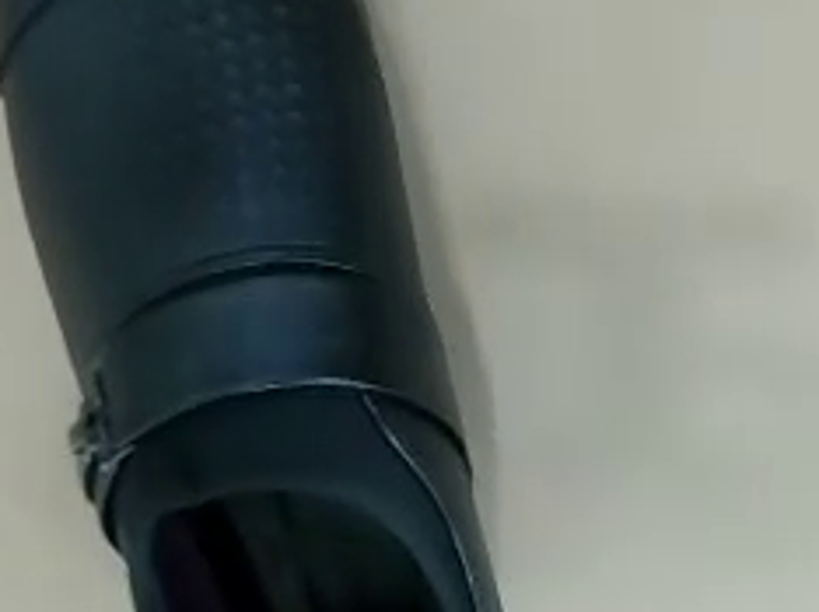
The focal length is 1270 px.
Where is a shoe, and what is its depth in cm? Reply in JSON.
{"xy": [180, 33], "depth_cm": 23.6}
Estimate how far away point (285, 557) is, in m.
0.25
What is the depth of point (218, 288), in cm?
22.6
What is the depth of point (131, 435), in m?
0.23
